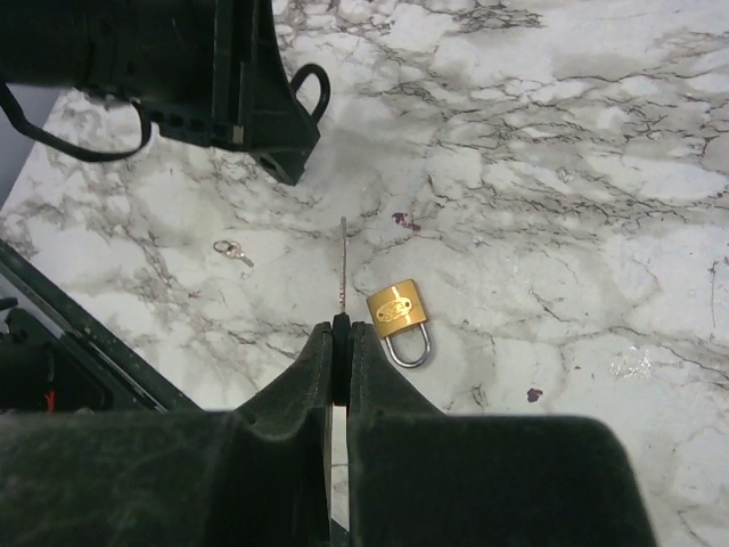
Query: The point at (x=136, y=119) — depth?
Result: Close to 48.8 cm.
Query: Which object lies further away from the lens, the point at (x=234, y=219) or the point at (x=106, y=425)?
Result: The point at (x=234, y=219) is deeper.
Query: whats closer to the camera the point at (x=432, y=112) or the point at (x=570, y=397)
Result: The point at (x=570, y=397) is closer to the camera.
Query: For this image, determine the depth of the point at (x=295, y=239).
Result: I'd estimate 36.6 cm.
Query: How far back from the lens is the point at (x=350, y=112)?
Result: I'd estimate 37.0 cm.
Query: How far is the point at (x=234, y=219) located from the point at (x=136, y=119)?
Result: The distance is about 20.5 cm.
